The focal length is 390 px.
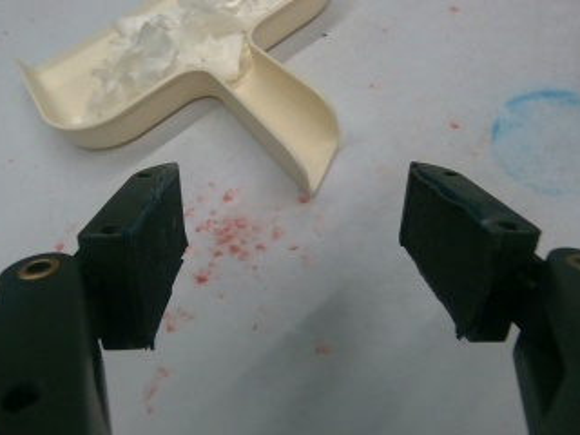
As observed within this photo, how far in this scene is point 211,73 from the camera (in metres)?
0.178

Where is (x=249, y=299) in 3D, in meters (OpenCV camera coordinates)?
(-0.015, 0.030, 0.145)

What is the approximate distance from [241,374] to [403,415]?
5.3 cm

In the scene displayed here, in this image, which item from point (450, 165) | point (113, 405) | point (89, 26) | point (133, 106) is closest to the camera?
point (113, 405)

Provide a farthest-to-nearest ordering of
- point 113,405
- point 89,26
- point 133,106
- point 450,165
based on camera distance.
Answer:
point 89,26 → point 133,106 → point 450,165 → point 113,405

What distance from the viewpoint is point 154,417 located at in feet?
0.430

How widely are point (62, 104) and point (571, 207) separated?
0.245 metres

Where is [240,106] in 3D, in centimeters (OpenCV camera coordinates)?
(-2.2, -4.8, 17.0)

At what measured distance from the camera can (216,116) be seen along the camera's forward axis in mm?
190

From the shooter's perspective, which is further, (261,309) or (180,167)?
(180,167)

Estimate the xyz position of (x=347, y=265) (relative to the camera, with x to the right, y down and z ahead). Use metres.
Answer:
(0.021, 0.017, 0.144)

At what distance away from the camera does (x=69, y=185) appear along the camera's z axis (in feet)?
0.611

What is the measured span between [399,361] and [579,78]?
0.136m

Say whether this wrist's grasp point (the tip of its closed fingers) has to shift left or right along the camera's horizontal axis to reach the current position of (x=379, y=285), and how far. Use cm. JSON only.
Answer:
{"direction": "right", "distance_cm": 3.1}

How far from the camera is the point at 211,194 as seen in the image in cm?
16.9

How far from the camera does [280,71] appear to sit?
0.590ft

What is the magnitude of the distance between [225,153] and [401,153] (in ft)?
0.251

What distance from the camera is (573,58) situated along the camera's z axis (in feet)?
0.552

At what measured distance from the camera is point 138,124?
184mm

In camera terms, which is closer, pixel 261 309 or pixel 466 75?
pixel 261 309

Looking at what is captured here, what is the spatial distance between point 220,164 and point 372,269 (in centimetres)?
8.2

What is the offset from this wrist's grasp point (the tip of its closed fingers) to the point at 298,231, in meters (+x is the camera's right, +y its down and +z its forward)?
(0.003, 0.010, 0.046)

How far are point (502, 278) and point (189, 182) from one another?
0.132 m

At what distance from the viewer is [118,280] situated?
75mm

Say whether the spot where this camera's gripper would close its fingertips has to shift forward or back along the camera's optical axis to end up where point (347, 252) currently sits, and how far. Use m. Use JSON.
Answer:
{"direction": "forward", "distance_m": 0.039}

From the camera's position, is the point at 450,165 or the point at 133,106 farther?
the point at 133,106

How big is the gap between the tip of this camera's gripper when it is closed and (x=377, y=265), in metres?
0.051
